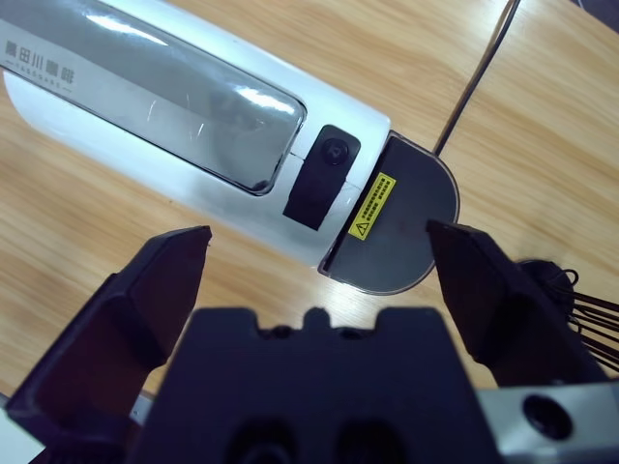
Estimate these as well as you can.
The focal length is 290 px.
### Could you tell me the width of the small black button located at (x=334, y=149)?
1.2 centimeters

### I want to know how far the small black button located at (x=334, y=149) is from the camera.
13.4 centimeters

